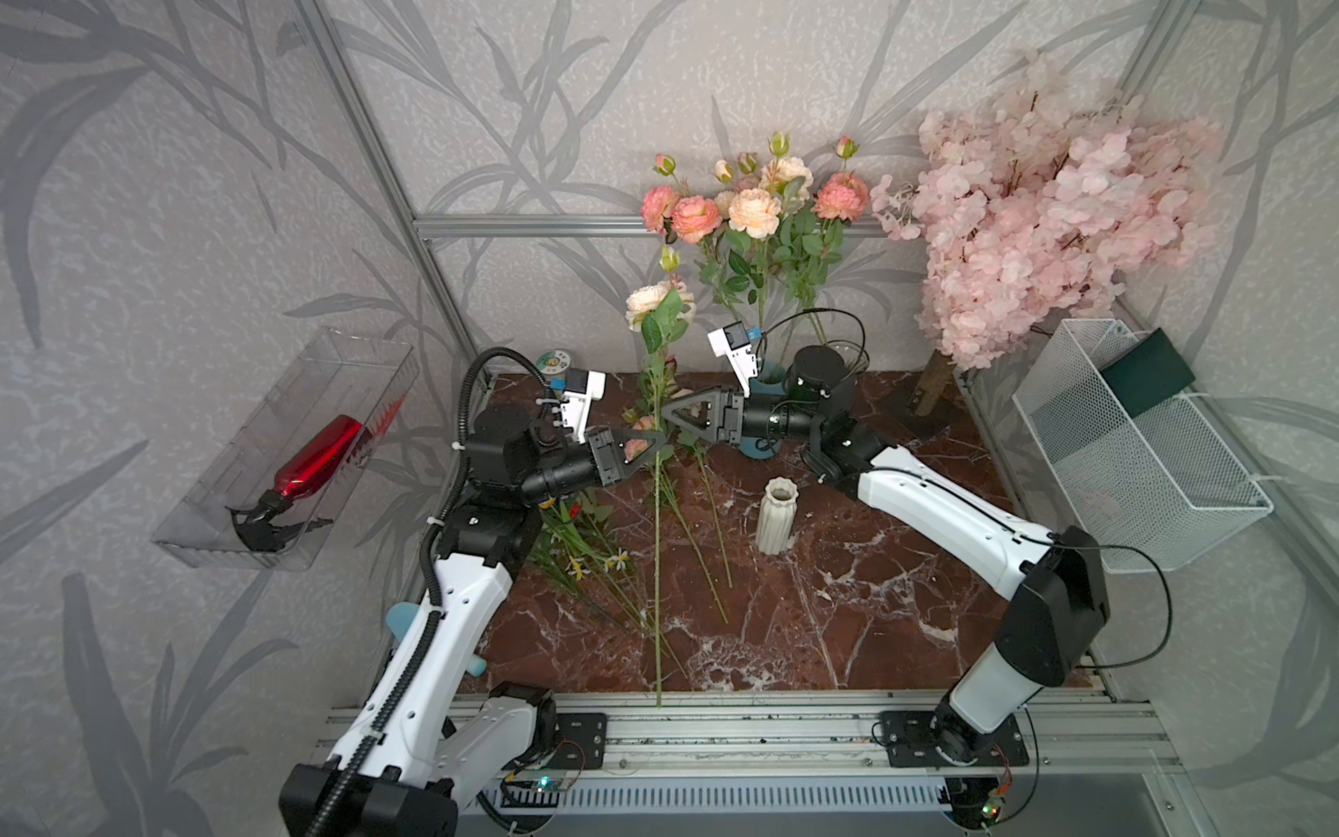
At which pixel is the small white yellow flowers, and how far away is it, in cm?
(573, 569), 85.3 cm
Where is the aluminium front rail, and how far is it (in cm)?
(742, 741), 76.5 cm
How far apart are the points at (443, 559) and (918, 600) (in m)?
0.76
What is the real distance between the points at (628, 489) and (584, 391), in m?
0.46
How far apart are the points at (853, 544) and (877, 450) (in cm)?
43.5
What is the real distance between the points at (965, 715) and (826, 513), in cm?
41.8
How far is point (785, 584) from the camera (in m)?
0.91
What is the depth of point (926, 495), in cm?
52.3
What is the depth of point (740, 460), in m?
1.08
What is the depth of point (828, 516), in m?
1.00
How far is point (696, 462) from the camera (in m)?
1.07
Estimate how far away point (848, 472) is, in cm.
56.9
